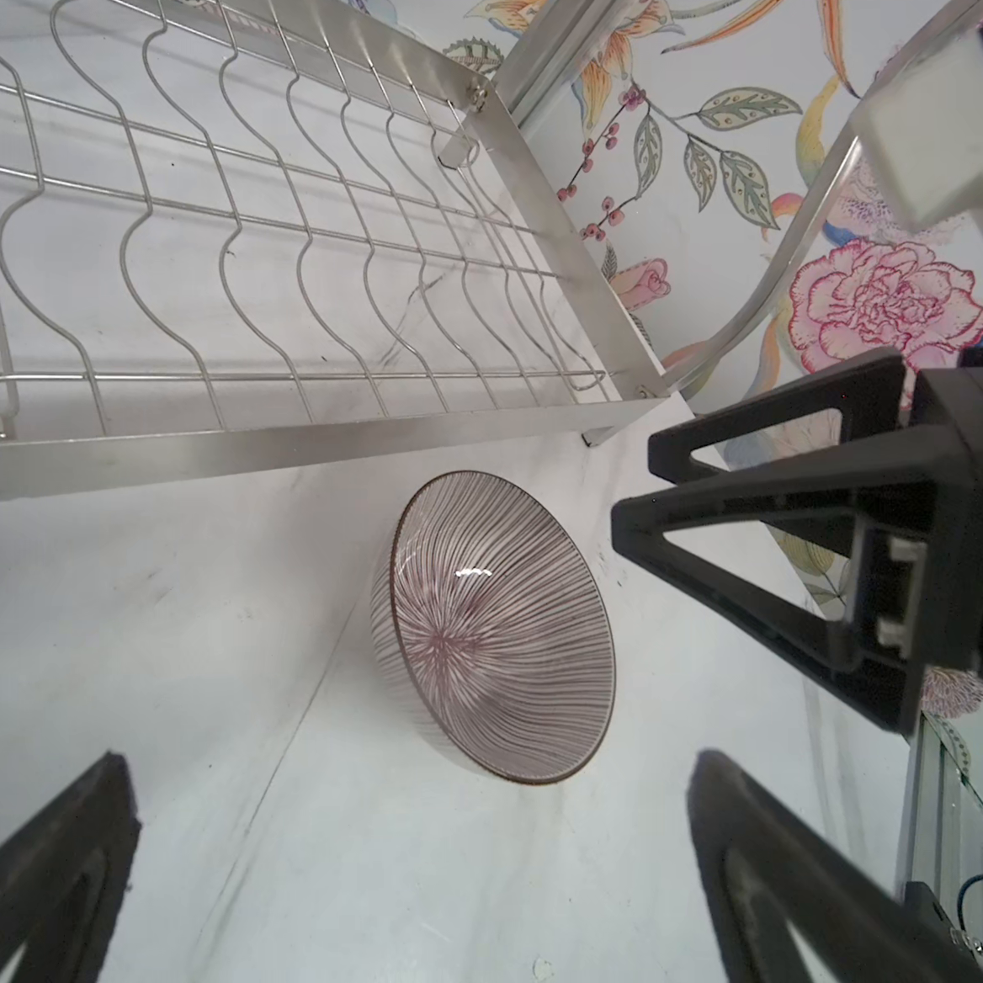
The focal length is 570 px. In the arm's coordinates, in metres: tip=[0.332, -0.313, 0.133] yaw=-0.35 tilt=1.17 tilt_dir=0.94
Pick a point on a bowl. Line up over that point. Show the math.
Bowl: at (492, 638)
Where the gripper would land: (190, 846)
Offset right in the image ≈ 0.116 m
Offset up in the image ≈ 0.080 m
Image right, in the arm's axes = (cos(yaw), sin(yaw)) = (cos(-0.35), sin(-0.35)) = (0.939, -0.343)
Image up, in the arm's axes = (-sin(yaw), cos(yaw)) = (0.343, 0.939)
Move = offset right × image right + offset up × image up = 0.116 × (0.939, -0.343) + 0.080 × (0.343, 0.939) = (0.136, 0.035) m
Target = tip + move = (0.332, -0.313) + (0.136, 0.035) = (0.468, -0.278) m
Distance to move = √(0.136² + 0.035²) = 0.140 m
Already lined up (within 0.02 m)? 0.140 ≥ 0.02, so no
